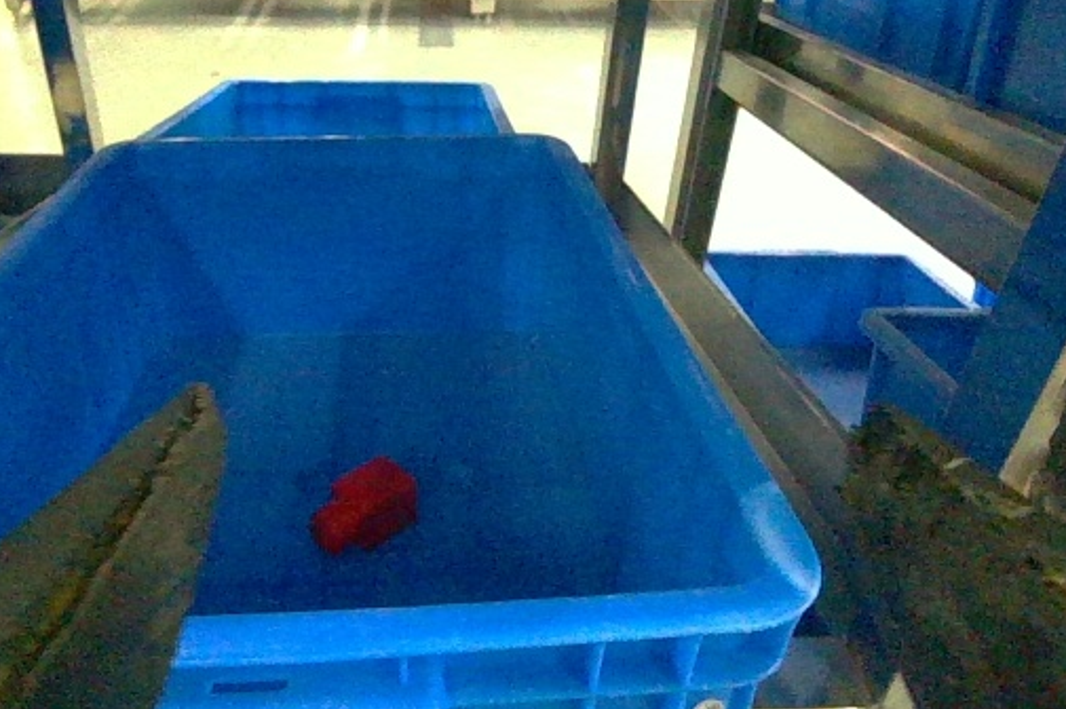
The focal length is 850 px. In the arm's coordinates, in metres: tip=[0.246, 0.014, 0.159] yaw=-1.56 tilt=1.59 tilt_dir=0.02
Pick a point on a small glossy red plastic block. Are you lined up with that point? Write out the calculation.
Small glossy red plastic block: pixel (374, 499)
Going straight down, the gripper lands: below the image
Error right in the image ≈ -0.047 m
Error up in the image ≈ 0.253 m
Image right, in the arm's axes = (cos(yaw), sin(yaw)) = (cos(-1.56), sin(-1.56)) = (0.011, -1.000)
Image up, in the arm's axes = (-sin(yaw), cos(yaw)) = (1.000, 0.011)
Move = error right · image right + error up · image up = -0.047 · (0.011, -1.000) + 0.253 · (1.000, 0.011) = (0.252, 0.050) m
Target = tip + move = (0.246, 0.014) + (0.252, 0.050) = (0.498, 0.064) m
Distance to move = √(0.252² + 0.050²) = 0.257 m
Lined up (within 0.02 m)? 0.257 ≥ 0.02, so no
